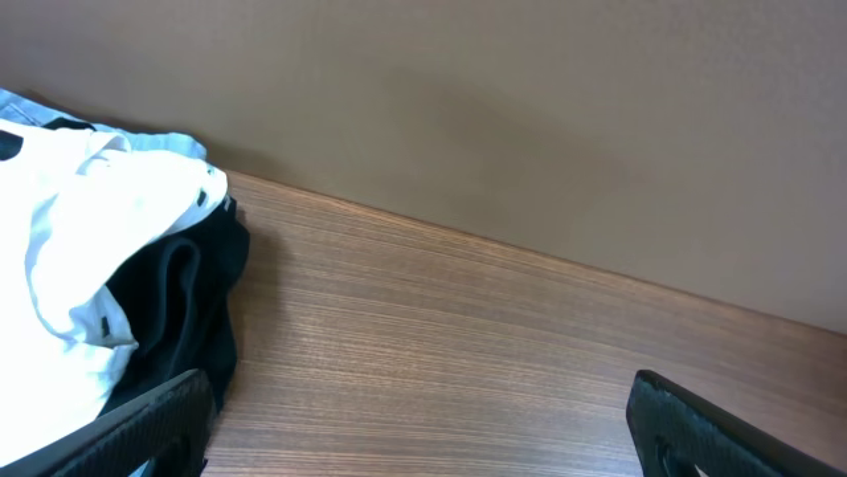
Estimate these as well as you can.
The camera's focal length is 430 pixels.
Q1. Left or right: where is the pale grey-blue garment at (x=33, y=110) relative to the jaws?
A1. Left

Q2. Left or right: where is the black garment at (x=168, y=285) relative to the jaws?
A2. Left

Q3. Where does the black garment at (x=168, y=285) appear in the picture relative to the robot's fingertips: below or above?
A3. Above

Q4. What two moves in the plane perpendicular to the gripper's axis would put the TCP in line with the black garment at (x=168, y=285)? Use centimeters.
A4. Left by 15.7 cm, then down by 6.9 cm

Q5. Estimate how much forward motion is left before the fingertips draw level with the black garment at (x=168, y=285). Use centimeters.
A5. 15.3 cm

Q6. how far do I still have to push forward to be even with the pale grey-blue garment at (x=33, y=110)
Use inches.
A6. 11.3 in

